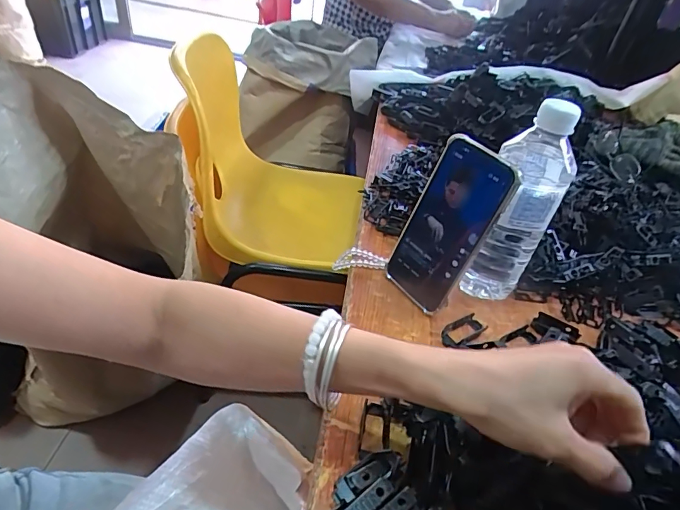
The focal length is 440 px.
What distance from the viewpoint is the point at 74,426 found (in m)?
0.913

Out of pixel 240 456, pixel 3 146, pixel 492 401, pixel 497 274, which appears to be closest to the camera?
pixel 492 401

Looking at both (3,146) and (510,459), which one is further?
(3,146)

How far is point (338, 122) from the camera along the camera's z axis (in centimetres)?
116.0

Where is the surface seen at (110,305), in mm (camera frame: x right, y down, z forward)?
(-145, 32, 279)

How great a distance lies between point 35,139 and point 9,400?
56.0 cm

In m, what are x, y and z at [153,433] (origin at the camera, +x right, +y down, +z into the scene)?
(-0.398, 0.381, 0.944)

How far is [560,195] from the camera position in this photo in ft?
1.312

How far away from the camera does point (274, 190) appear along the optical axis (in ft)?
3.101

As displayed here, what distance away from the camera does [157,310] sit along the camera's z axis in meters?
0.296

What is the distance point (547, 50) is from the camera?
120.3 centimetres

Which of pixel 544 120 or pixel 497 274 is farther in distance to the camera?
pixel 497 274

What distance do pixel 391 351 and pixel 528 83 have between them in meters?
0.660

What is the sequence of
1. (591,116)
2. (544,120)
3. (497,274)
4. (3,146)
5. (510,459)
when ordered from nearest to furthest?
(510,459), (544,120), (497,274), (3,146), (591,116)

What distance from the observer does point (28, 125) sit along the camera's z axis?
2.064 feet

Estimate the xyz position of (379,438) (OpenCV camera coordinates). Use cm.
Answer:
(3.2, 14.6, 35.2)

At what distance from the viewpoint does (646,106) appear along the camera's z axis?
917mm

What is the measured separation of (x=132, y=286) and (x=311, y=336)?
4.88 inches

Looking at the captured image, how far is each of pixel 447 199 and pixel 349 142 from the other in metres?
0.870

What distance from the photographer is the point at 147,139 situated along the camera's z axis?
0.623m

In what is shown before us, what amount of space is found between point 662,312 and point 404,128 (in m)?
0.475

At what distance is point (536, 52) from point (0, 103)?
1224 mm
